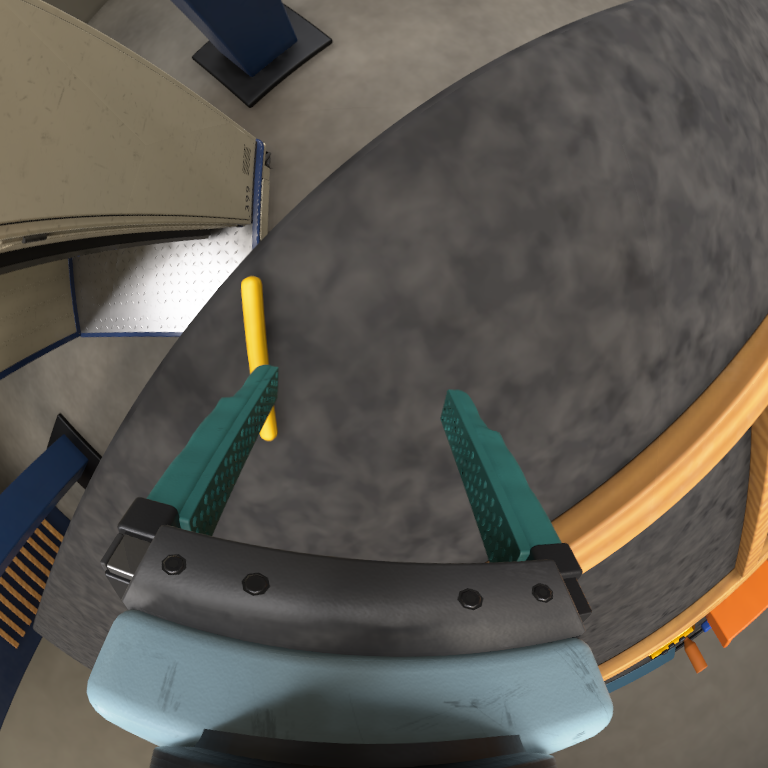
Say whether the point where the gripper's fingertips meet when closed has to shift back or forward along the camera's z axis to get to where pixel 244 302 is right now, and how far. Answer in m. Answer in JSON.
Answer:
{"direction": "forward", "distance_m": 0.109}

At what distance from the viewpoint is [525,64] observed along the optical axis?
0.21 meters

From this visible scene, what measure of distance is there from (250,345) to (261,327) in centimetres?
1.9

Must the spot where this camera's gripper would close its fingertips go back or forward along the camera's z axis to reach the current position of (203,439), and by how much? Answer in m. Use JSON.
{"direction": "back", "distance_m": 0.070}

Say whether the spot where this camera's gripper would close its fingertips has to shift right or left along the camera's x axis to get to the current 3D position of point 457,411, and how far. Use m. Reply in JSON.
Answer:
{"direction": "right", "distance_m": 0.042}

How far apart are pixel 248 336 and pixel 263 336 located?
0.044 ft

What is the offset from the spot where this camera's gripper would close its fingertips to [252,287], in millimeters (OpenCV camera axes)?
(-98, -85, 104)

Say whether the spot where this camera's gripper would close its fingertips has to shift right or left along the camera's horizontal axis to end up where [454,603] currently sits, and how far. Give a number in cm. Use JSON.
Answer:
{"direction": "right", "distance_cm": 2.3}

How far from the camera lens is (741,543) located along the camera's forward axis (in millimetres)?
556

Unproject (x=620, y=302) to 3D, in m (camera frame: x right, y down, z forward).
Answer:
(0.245, -0.084, 0.302)

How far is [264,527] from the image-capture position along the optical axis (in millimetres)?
404

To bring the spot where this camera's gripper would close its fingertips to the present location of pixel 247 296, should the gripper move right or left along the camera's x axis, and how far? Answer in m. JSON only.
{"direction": "left", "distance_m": 0.103}

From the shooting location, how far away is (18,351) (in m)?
0.65

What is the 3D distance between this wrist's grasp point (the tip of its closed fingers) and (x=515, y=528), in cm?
10.1

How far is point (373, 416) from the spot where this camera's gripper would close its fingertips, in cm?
17.7

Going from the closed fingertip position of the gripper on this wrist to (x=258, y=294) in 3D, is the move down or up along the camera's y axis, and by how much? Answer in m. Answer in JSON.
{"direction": "up", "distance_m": 0.080}

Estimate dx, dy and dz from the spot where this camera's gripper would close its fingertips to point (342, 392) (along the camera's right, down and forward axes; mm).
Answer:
(-29, 3, 164)

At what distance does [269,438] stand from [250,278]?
15.3cm

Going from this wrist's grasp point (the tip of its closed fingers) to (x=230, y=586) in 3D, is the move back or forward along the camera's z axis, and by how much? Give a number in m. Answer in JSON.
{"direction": "back", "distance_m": 0.120}

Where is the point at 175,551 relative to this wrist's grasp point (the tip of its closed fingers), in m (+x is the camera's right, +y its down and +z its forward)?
(-0.027, 0.025, -0.117)
